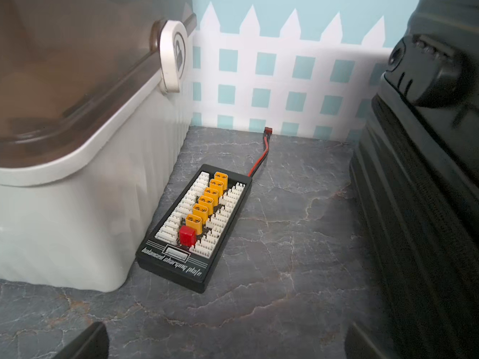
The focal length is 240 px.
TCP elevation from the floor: 94 mm.
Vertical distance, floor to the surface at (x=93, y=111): 137 mm.
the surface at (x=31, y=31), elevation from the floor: 172 mm.
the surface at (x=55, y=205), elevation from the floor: 102 mm.
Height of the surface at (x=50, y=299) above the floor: 0 mm.
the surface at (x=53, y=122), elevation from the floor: 142 mm.
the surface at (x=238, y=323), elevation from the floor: 0 mm.
